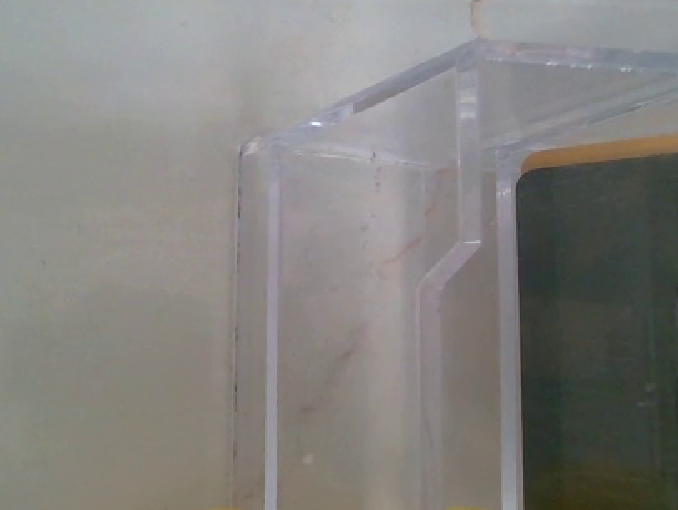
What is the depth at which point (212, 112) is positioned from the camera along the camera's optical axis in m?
0.112

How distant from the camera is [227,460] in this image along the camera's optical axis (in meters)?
0.104

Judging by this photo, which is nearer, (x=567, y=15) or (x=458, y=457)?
(x=458, y=457)

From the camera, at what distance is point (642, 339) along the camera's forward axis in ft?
0.347

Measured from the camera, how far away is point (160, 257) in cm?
10.6

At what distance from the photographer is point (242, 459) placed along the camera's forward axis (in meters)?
0.105

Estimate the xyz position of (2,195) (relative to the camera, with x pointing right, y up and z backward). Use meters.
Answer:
(-0.051, 0.009, -0.100)

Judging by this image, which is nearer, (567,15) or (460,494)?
(460,494)

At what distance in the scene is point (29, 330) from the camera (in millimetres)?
98

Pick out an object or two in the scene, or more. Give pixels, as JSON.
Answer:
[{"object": "clear stand", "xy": [347, 365]}]

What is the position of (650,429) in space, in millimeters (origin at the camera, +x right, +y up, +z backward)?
(50, -28, -103)

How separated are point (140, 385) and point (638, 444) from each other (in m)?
0.080

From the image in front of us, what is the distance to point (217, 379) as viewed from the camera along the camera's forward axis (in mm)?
106

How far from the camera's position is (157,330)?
4.09 inches

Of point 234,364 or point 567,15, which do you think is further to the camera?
point 567,15

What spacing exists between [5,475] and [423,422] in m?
0.068

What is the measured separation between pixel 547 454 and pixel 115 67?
0.319 ft

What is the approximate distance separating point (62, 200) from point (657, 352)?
0.319 feet
